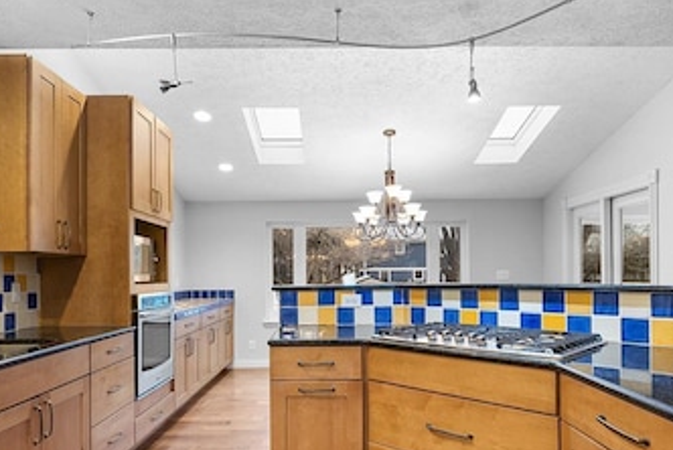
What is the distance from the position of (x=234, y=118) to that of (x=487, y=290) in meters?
3.26

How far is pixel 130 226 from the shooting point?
10.8ft

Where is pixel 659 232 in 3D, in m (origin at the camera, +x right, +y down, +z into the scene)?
(2.70, 0.09, 4.50)

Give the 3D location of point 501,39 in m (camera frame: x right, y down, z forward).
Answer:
(0.80, -0.88, 2.71)

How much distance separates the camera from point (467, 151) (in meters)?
5.83

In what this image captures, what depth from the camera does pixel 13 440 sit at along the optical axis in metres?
1.90

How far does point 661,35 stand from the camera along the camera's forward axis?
265cm

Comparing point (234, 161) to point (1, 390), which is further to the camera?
point (234, 161)

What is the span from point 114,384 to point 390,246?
15.2 ft

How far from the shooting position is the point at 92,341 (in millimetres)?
2593

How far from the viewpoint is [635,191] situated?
16.9 ft

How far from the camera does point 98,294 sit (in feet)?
10.5

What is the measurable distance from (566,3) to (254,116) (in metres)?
3.78

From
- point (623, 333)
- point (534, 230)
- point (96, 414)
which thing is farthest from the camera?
point (534, 230)

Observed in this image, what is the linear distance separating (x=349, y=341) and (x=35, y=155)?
6.15ft

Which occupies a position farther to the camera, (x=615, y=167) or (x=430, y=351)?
(x=615, y=167)

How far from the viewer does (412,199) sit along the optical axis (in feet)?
23.0

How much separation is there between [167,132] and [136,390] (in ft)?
6.17

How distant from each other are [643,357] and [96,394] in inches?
96.5

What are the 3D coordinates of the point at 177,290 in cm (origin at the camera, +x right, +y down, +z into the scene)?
(-198, 85, 655)

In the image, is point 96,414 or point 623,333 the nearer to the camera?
point 623,333

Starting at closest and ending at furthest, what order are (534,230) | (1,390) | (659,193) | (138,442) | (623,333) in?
(1,390) → (623,333) → (138,442) → (659,193) → (534,230)

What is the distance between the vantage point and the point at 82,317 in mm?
3224
